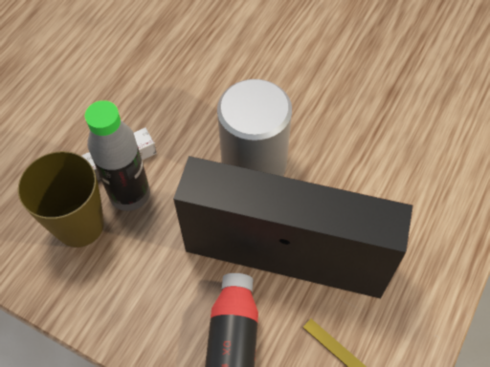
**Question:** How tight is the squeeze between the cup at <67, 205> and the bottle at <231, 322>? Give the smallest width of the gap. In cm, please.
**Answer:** roughly 14.0 centimetres

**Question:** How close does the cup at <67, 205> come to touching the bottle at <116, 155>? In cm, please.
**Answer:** roughly 0.4 centimetres

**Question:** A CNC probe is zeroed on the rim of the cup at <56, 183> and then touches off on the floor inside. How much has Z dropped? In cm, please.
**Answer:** roughly 9.0 centimetres

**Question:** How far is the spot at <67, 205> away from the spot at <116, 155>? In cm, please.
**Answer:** roughly 12.6 centimetres

